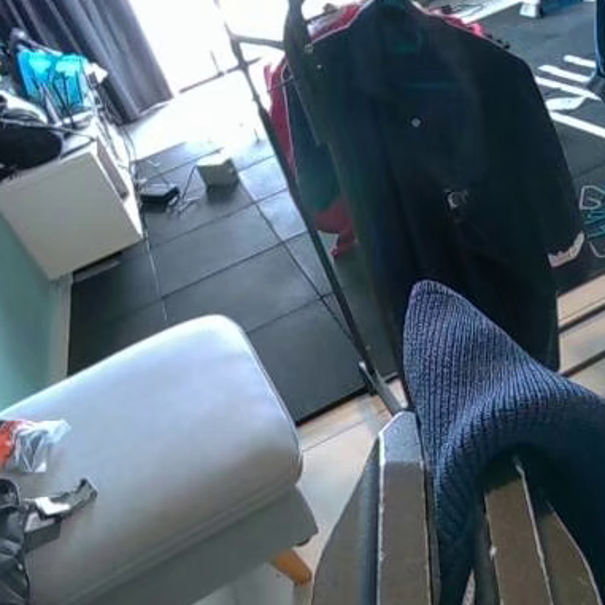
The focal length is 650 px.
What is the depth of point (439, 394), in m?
0.094
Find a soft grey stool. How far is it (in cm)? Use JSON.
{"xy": [184, 440], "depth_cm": 91.6}
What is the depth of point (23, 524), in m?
0.836
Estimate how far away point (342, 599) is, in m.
0.067
